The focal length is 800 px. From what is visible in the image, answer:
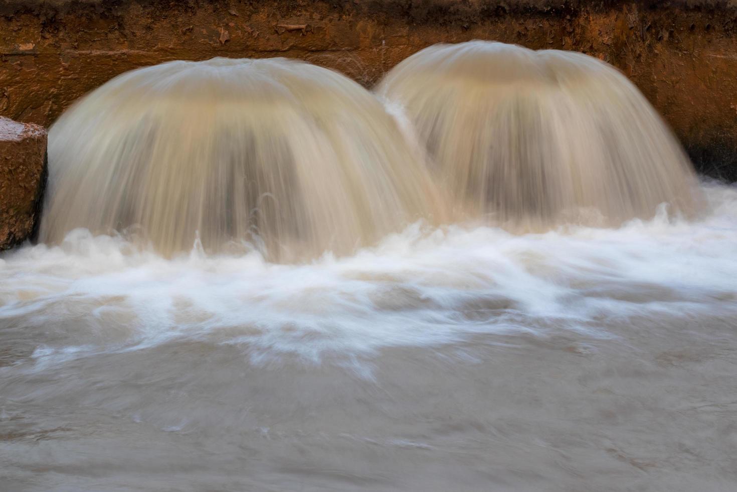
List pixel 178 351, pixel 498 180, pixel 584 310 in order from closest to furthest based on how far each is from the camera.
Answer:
pixel 178 351 → pixel 584 310 → pixel 498 180

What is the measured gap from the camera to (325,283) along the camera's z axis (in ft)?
9.59

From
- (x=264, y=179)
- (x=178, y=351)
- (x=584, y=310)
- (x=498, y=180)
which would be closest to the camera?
(x=178, y=351)

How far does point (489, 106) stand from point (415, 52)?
2.96ft

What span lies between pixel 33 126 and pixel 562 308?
2.15 m

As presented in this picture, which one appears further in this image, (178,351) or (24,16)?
(24,16)

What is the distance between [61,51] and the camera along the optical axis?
4.00 m

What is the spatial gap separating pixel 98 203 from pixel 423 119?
162cm

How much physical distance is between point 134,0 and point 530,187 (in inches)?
86.2

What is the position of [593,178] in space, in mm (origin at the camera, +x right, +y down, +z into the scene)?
(1105, -331, 3920)

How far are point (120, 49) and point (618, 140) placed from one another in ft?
8.46

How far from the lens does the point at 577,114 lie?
13.0ft

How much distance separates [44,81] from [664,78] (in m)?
3.43

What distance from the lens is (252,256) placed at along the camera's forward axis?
3.17 meters

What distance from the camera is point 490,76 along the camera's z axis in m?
3.97

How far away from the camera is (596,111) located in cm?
402

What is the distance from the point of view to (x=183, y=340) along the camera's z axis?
233 cm

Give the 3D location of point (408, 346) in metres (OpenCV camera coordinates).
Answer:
(0.12, 0.29, 2.31)

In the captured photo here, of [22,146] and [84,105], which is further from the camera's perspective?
[84,105]

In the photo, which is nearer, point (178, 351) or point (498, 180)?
point (178, 351)

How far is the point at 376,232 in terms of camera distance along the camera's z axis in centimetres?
341

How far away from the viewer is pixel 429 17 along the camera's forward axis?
15.0 ft

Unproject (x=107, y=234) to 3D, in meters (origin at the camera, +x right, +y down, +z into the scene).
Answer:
(-1.05, -0.05, 3.22)
